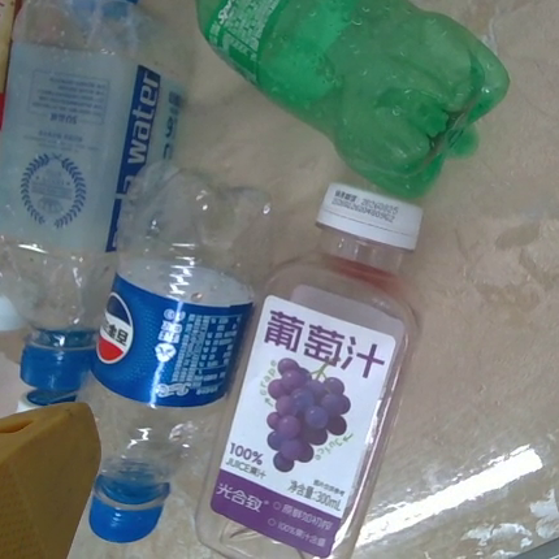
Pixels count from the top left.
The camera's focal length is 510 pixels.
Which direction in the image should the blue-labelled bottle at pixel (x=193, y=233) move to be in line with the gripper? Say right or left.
Right.
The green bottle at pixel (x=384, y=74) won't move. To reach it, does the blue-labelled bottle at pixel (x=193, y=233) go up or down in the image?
Up.
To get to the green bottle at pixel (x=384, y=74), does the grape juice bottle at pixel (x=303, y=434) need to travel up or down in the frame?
Up.
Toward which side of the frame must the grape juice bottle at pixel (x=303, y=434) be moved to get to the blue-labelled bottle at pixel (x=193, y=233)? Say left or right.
Left.
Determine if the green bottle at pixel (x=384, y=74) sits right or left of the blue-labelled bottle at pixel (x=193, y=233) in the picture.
Right.
